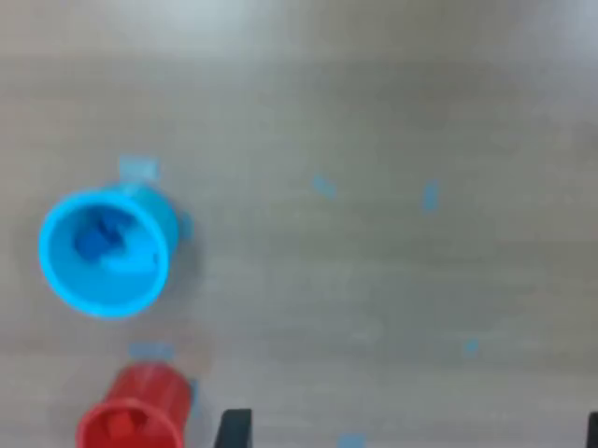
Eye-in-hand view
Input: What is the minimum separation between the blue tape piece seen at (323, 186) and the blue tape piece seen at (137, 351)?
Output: 212 millimeters
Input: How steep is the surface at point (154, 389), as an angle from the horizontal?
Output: 83 deg
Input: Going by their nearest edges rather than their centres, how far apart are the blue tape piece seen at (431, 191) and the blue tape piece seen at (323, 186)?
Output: 74 millimeters
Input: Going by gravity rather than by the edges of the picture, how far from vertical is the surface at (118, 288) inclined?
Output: 1 deg
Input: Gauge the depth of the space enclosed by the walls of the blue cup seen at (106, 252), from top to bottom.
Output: 68 millimeters
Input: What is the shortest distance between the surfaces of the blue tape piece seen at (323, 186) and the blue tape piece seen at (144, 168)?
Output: 133 millimeters
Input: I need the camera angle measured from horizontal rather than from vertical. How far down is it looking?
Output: 70 deg
